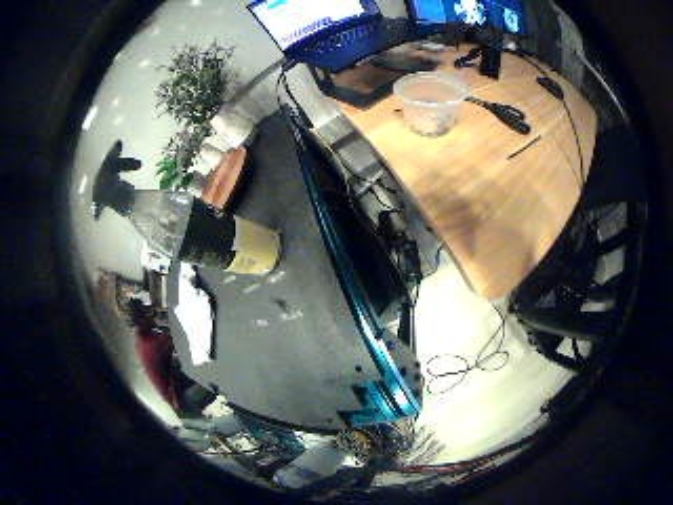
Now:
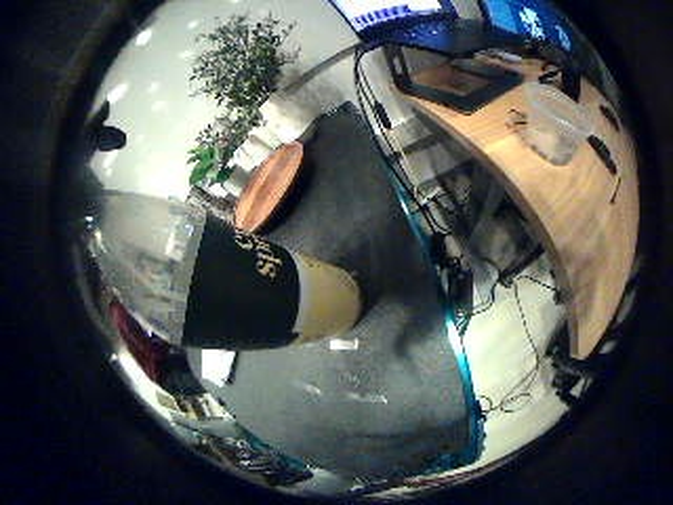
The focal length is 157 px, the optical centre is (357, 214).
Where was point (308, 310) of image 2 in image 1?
[240, 239]
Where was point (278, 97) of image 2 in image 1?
[226, 109]
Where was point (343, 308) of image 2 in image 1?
[267, 245]
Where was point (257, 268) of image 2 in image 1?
[215, 215]
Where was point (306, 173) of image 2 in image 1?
[249, 171]
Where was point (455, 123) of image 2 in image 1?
[353, 117]
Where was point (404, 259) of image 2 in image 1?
[304, 217]
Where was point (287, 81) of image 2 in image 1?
[232, 94]
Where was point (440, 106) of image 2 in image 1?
[346, 104]
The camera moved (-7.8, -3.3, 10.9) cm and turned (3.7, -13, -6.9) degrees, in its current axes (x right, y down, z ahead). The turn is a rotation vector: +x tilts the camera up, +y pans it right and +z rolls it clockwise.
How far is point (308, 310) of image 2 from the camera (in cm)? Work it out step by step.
Match in image 1: (240, 239)
Lens distortion: too large to triangulate
Depth by eye ~ 8.8 cm
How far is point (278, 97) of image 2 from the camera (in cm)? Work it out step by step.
Match in image 1: (226, 109)
Lens distortion: too large to triangulate
Depth by eye ~ 29.6 cm
